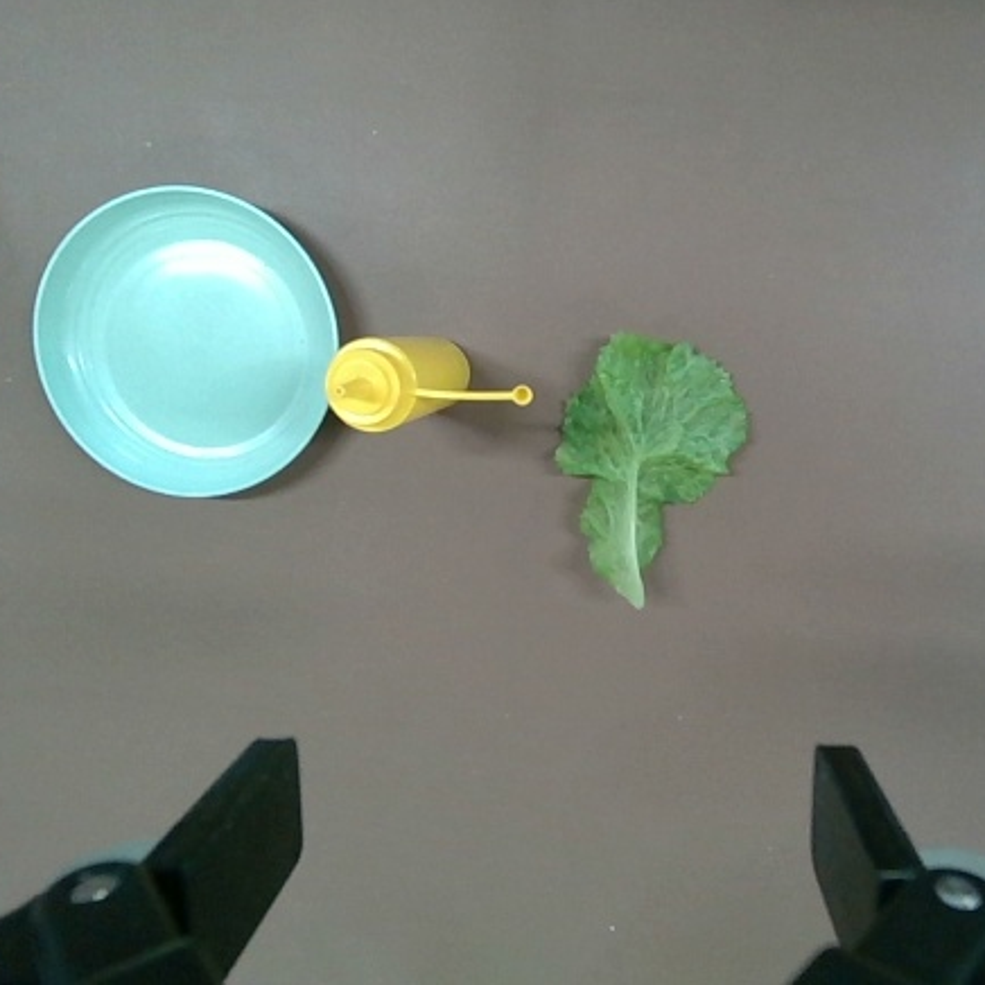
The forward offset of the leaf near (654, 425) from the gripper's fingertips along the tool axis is 41.0 cm.
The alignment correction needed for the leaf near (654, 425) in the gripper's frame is 3.5 cm to the right and 2.6 cm up.
